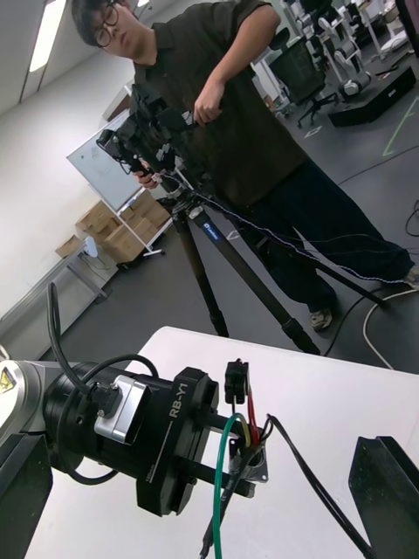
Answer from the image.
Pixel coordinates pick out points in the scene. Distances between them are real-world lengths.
What's the as-the-crow-flies distance from the spot at pixel x=388, y=99 to the spot at pixel x=397, y=220?
6.6 feet

Let me check the distance from the spot at pixel x=377, y=177 to the spot at pixel x=144, y=217.
11.7 feet

Roughly how far is the spot at pixel x=115, y=51 from the spot at pixel x=26, y=315 in the actual scene?
14.8 feet

Tell me the distance from the viewpoint to the spot at pixel x=397, y=220.
6.7 feet

Which of these is closer to the viewer: the spot at pixel x=144, y=217 or the spot at pixel x=377, y=177?
the spot at pixel x=377, y=177

